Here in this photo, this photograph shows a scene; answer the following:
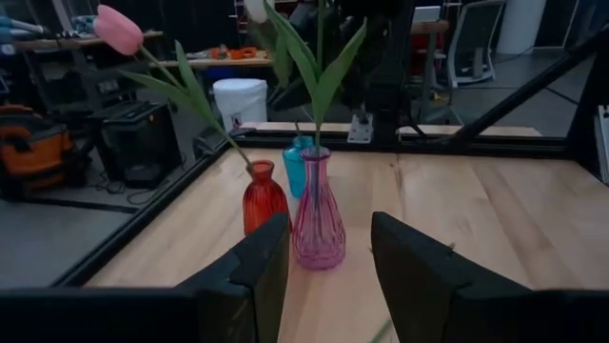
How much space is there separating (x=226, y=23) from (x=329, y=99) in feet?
12.924

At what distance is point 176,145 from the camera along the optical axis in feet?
8.331

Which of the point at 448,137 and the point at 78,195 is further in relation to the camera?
the point at 78,195

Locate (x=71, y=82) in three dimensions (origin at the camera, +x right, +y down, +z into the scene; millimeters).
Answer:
(-2398, -935, 3115)

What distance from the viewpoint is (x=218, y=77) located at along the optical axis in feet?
9.832

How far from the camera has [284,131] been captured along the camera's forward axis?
75.5 cm

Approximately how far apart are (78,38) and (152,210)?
3396 mm

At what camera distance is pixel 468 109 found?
306.6 cm

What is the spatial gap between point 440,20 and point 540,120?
1.281 meters

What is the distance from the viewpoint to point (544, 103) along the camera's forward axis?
310.4 centimetres

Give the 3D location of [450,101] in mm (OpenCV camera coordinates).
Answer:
(1452, -731, 3093)

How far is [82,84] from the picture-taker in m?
3.004

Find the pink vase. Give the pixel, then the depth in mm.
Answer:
[319,219], 357 mm

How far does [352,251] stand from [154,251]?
273 millimetres

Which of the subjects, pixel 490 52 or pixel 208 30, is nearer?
pixel 490 52

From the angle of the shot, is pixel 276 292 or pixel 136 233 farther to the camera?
pixel 136 233

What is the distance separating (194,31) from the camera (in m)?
3.751

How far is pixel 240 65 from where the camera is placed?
2672 millimetres
